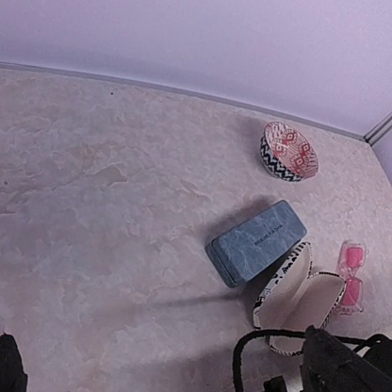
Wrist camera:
gripper pushed 60 centimeters where it points... still short of the blue case at x=256, y=242? Yes or no?
Answer:
No
Is the tool tip left of the black-and-white pouch at x=297, y=295? Yes or no?
Answer:
Yes
Along the gripper's forward direction, how far do the fingertips have left to the black-and-white pouch at x=297, y=295? A rough figure will do.
Answer:
26 centimeters
left or right to line up w/ the blue case at x=256, y=242?
Answer:
Right
